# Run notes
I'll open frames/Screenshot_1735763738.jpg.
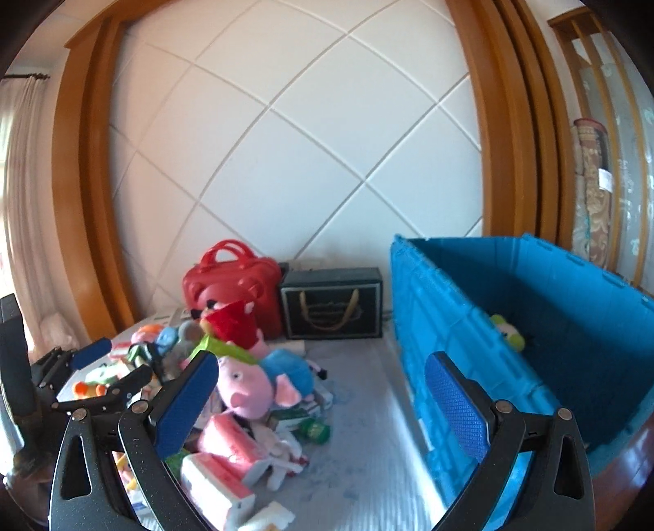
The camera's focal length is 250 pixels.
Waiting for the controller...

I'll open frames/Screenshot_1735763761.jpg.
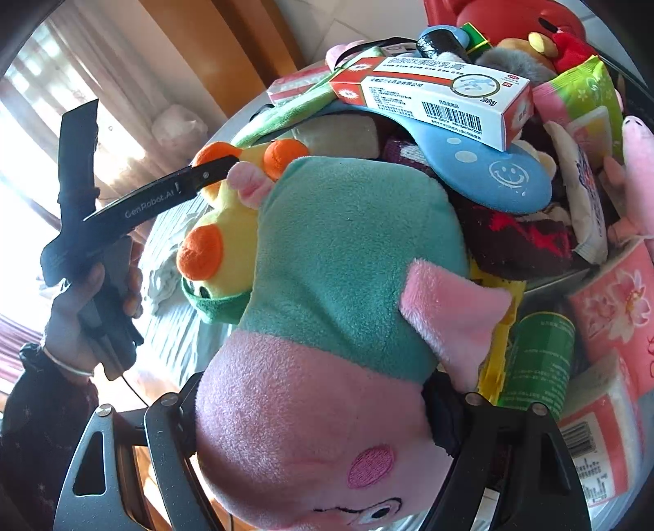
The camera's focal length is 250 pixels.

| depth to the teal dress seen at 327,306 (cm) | 7.7 |
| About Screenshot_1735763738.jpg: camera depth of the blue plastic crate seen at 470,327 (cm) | 20.6 |
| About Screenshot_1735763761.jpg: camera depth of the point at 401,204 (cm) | 7.7 |
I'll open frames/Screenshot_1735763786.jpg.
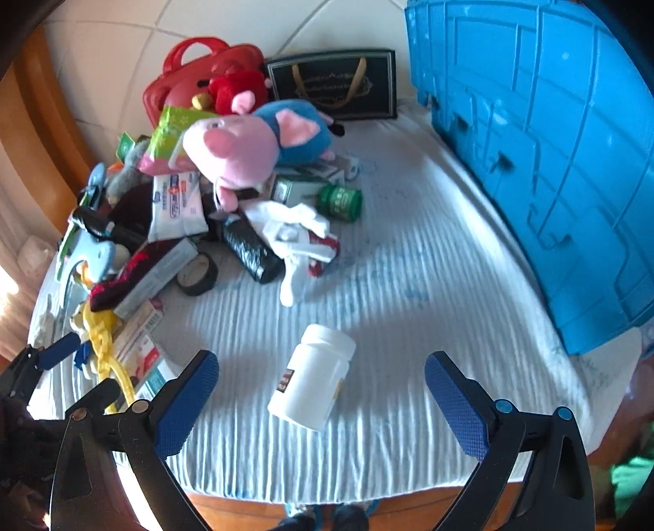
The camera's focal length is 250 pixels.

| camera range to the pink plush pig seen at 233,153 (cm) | 21.7 |
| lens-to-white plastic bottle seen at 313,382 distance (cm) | 16.9 |
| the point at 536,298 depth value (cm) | 20.2 |
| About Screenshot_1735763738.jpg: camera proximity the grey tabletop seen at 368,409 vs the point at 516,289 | grey tabletop seen at 368,409 |
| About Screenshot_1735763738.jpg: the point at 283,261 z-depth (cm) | 88.9 |
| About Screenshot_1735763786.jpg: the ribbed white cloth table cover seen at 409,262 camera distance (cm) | 26.2 |
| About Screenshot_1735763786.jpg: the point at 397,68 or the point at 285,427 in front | point at 285,427 |
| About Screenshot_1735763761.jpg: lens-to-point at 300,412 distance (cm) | 6.4 |
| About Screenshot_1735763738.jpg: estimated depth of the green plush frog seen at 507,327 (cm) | 49.0 |
